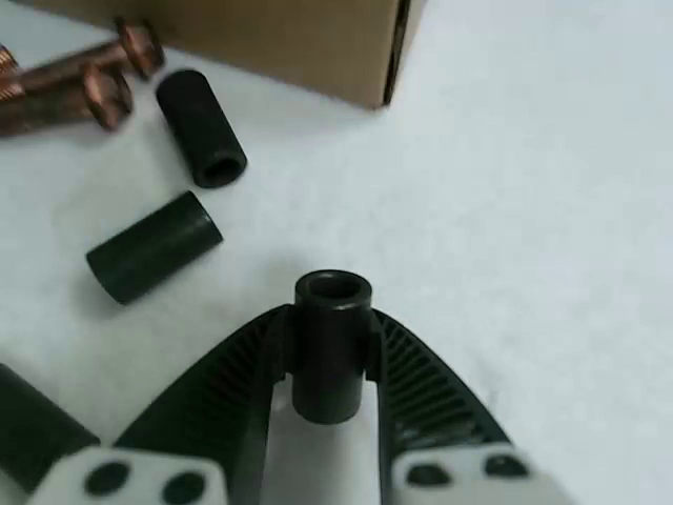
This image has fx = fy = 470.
Query: Pixel (588,245) closer than 13 in to the lens?
a) No
b) Yes
Result: b) Yes
Query: Report the depth value at pixel (20,359).
a) 1.5 in
b) 10.1 in
c) 2.8 in
d) 5.3 in
Result: d) 5.3 in
Query: From this vantage point, how far off is pixel (144,159)?
a) 9.3 in
b) 6.3 in
Result: b) 6.3 in
Query: How far away does pixel (43,330) sit from the point where this was shot?
a) 5.5 in
b) 12.9 in
c) 8.4 in
Result: a) 5.5 in
Query: Distance from pixel (588,245) to pixel (55,81)?
a) 4.0 in
b) 7.3 in
Result: b) 7.3 in
Query: I'm trying to tell which is farther from the camera, pixel (55,81) or pixel (253,452).
a) pixel (253,452)
b) pixel (55,81)
Result: b) pixel (55,81)
